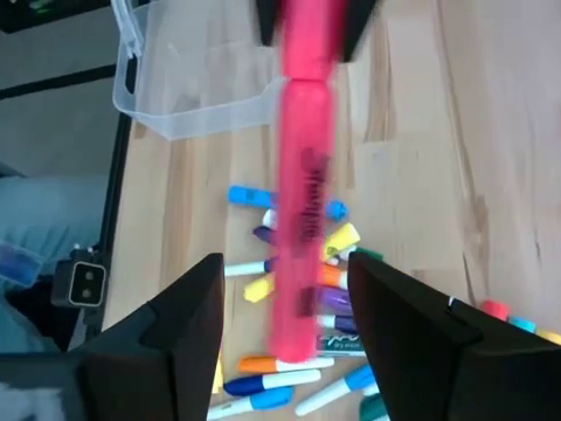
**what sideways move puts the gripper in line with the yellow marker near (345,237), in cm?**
Maybe 6 cm to the right.

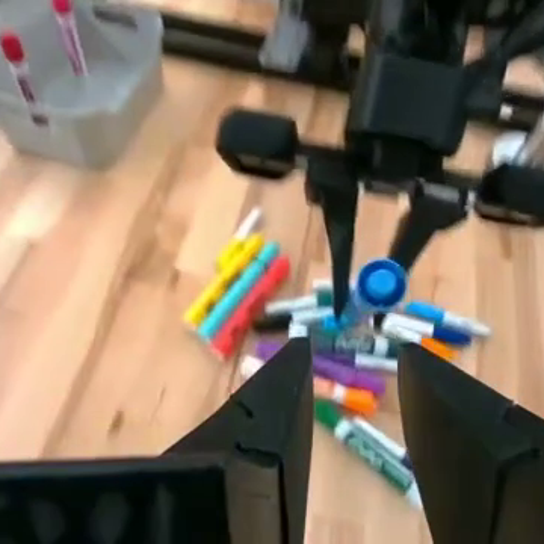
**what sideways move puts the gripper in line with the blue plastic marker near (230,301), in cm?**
Maybe 9 cm to the left.

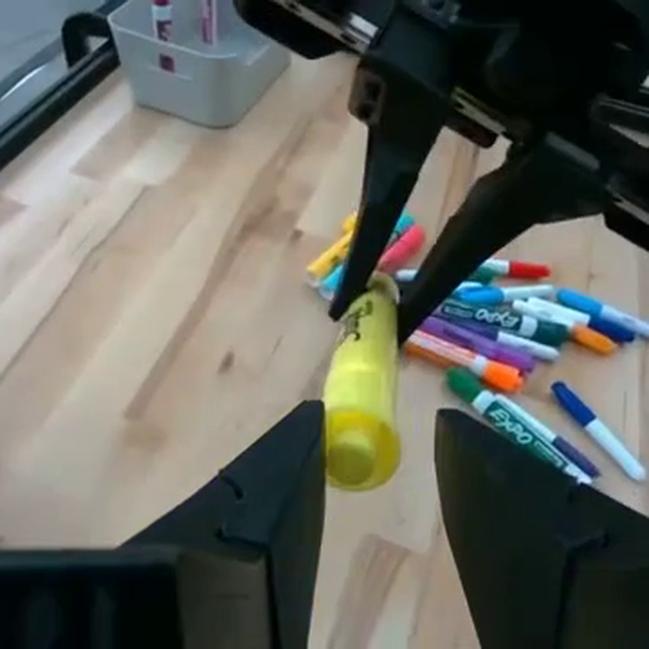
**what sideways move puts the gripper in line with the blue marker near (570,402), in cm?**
Maybe 17 cm to the right.

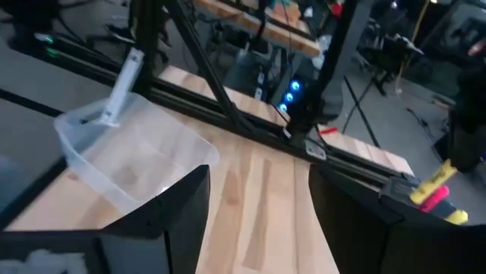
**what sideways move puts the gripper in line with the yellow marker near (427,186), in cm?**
Maybe 30 cm to the right.

